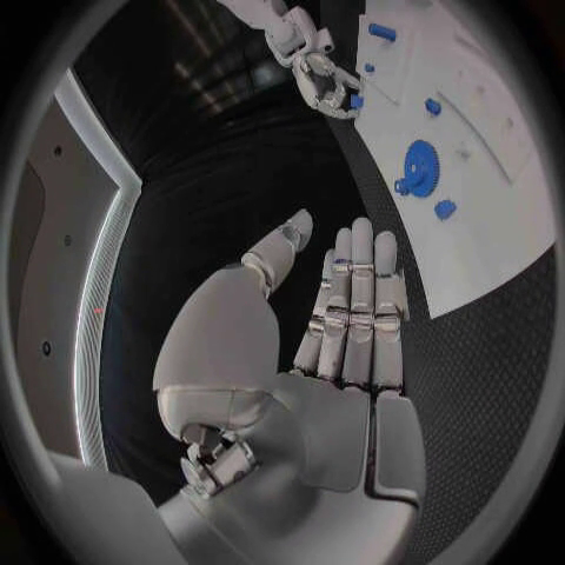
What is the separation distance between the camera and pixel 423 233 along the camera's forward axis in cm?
17.5

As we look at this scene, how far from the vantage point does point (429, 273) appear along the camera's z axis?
0.173 meters

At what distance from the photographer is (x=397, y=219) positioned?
238mm

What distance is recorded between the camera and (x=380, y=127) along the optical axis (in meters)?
0.213

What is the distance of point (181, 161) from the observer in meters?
1.167

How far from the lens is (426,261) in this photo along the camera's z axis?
175 millimetres

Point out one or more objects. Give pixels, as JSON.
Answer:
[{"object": "blue gear", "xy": [420, 161]}]

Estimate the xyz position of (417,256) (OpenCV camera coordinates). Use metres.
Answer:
(0.199, -0.032, 0.195)

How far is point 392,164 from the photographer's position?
21.3 centimetres

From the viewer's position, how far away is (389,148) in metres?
0.210
